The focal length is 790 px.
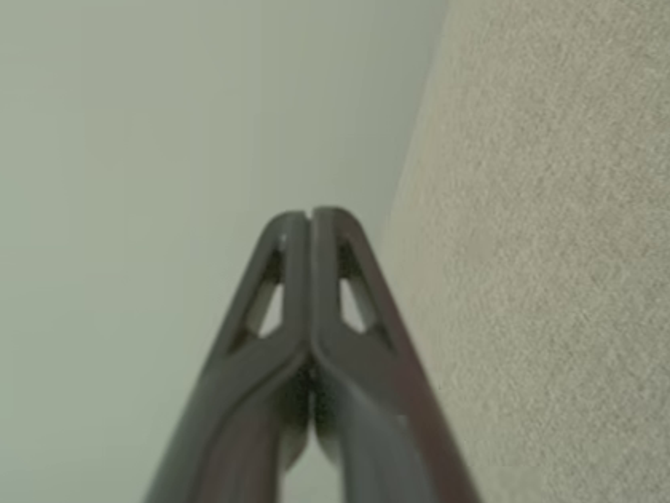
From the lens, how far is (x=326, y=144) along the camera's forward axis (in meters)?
0.83

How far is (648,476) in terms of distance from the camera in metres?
0.22

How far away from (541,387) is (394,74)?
22.03 inches

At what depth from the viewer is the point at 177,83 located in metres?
0.76

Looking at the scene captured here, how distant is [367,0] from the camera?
0.73 metres

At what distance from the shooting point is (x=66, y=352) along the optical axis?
977mm

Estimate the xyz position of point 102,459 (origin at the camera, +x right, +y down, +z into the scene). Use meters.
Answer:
(-0.326, 0.291, 1.124)

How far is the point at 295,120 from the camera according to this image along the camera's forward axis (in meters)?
0.81

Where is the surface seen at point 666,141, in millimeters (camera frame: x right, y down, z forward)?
(89, -30, 216)

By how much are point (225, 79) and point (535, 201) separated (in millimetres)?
538

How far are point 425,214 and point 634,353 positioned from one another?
0.19 m

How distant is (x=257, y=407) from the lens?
7.6 centimetres

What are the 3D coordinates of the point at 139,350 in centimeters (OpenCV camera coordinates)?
(-24.5, 12.4, 99.6)

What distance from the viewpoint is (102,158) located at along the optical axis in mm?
808

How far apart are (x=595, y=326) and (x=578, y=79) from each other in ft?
0.26

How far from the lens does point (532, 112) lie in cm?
29.1

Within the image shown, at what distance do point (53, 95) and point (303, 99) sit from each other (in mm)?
250

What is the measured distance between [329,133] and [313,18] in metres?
0.13
